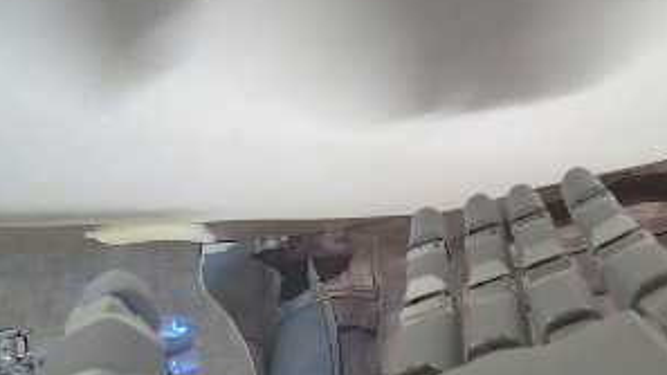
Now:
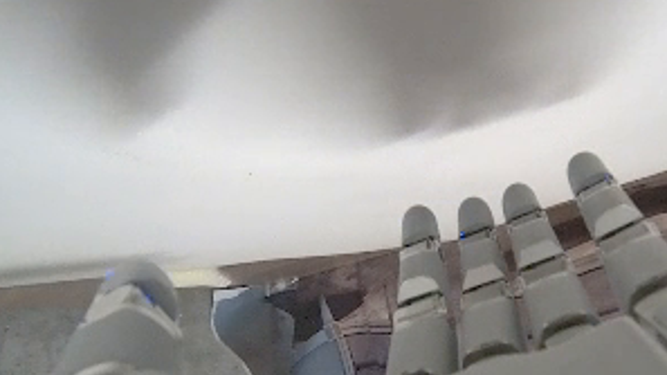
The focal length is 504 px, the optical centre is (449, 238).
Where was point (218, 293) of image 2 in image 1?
[207, 247]
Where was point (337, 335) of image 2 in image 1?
[323, 297]
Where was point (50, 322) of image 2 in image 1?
[37, 264]
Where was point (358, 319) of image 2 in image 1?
[343, 283]
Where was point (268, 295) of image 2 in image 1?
[257, 252]
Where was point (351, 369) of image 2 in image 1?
[334, 331]
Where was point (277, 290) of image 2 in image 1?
[266, 248]
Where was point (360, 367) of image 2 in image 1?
[343, 329]
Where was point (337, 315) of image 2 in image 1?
[324, 277]
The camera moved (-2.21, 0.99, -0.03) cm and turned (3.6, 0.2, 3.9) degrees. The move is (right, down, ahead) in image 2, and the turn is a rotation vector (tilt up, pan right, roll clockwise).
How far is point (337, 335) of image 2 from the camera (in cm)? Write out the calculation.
Match in image 1: (323, 297)
Lens distortion: small, but non-square pixels can throw off triangulation
Depth by eye ~ 94.3 cm
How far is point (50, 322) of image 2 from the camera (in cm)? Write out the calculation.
Match in image 1: (37, 264)
Lens distortion: small
Corrected for the turn = (37, 264) rotated by (-3.6, -0.2, -3.9) degrees = (35, 324)
Parallax in x = 35 - 50 = -15 px
Pixels from centre = 35 - 449 = -414 px
Depth = (focal length * move right - pixels from centre * move ahead) / parallax = (504 * (-2.21) - (-414) * (-0.03)) / (-15) = (-1113.84 - 12.42) / (-15) = -1126.26 / (-15) = 75.1 cm
